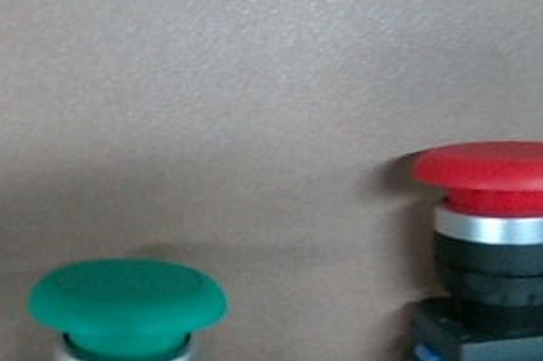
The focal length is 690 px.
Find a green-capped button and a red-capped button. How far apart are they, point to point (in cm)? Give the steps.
Green-capped button: at (127, 310), depth: about 12.5 cm
Red-capped button: at (492, 177), depth: about 13.4 cm
Gap across the image: about 7.4 cm
Depth gap = 13.4 - 12.5 = 0.9 cm
Total distance = sqrt(gap across the image^2 + depth gap^2) = sqrt(7.4^2 + 0.9^2) = 7.5 cm
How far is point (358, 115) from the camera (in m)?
0.16
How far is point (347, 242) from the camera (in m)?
0.16
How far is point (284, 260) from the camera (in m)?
0.16
